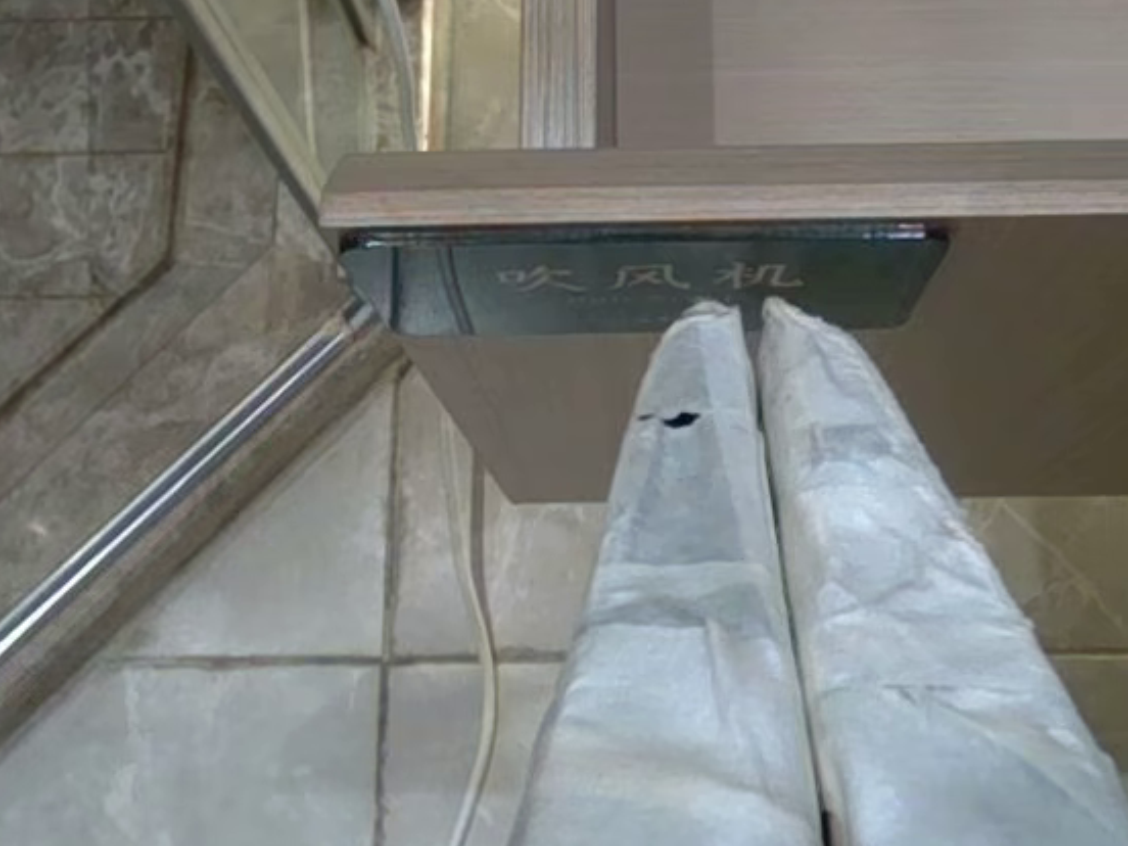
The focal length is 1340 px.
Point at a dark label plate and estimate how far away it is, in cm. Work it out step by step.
Pixel: (499, 280)
Opposite edges: (354, 284), (929, 276)
Apparent size = sqrt((929 - 354)^2 + (284 - 276)^2) = 575 px
True size: about 9.9 cm
Distance = focal length * true size / apparent size = 1340 * 9.9 / 575 = 23.1 cm
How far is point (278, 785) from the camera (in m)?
0.611
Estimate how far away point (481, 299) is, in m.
0.233
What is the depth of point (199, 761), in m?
0.614
